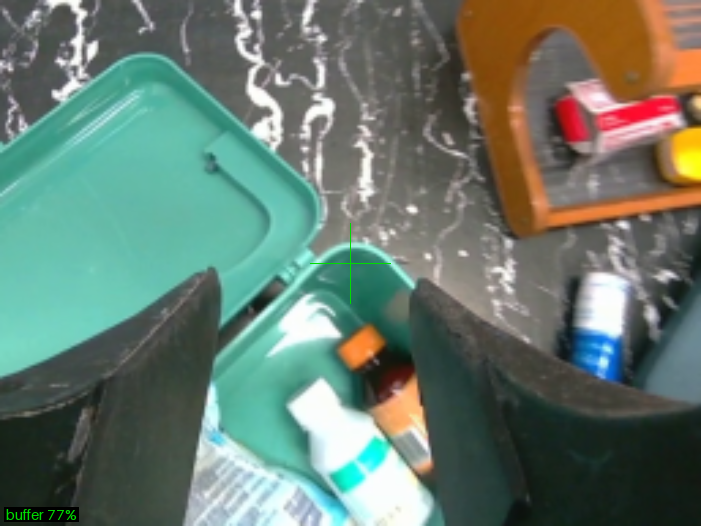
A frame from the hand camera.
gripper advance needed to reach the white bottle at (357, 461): 1.3 centimetres
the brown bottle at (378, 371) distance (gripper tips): 20.3 centimetres
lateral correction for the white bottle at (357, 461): right 2.4 centimetres
